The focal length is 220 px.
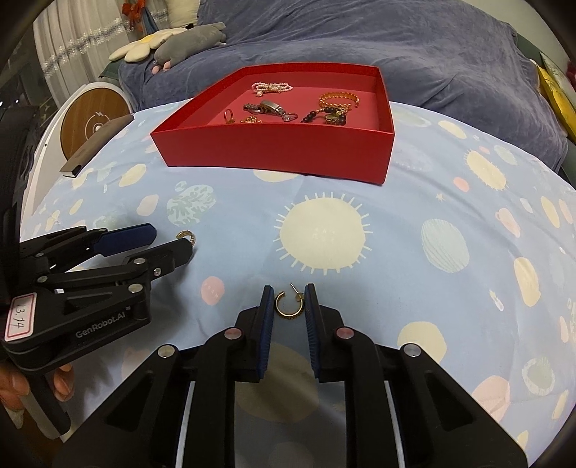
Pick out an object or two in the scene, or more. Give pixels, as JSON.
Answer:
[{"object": "flat brown case", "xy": [94, 144]}]

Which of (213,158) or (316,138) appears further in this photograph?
(213,158)

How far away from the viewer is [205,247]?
159 millimetres

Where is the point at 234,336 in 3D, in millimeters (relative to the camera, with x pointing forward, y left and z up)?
(77, 21, -39)

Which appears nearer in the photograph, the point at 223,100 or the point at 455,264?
the point at 455,264

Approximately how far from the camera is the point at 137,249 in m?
0.164

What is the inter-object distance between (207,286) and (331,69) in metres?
0.358

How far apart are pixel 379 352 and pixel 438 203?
14.9cm

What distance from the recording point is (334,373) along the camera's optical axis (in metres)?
0.066

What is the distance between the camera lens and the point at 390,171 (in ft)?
0.602

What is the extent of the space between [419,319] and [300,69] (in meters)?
0.383

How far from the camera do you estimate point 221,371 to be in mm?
59

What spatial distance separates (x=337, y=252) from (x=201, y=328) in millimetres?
102

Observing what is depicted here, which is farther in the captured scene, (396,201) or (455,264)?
(396,201)

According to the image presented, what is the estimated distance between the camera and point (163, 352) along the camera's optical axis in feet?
0.208

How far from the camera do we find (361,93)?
0.291m

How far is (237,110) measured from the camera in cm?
29.7

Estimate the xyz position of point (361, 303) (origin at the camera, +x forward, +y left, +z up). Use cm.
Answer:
(12.4, -4.4, -4.2)
